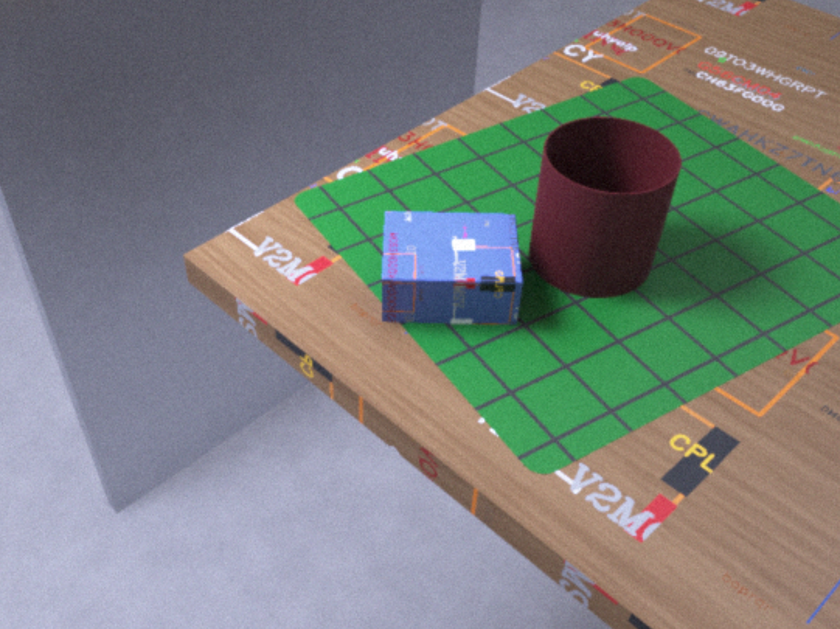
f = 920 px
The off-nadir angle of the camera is 46°.
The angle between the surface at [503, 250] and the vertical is 90°.
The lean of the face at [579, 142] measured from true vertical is 0°.
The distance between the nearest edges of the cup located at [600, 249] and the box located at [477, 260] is 0.013 metres.
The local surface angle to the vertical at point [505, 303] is 0°.
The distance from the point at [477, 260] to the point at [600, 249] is 0.079 metres.
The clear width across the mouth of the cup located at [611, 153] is 0.084 metres.
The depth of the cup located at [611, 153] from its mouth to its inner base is 0.081 metres.
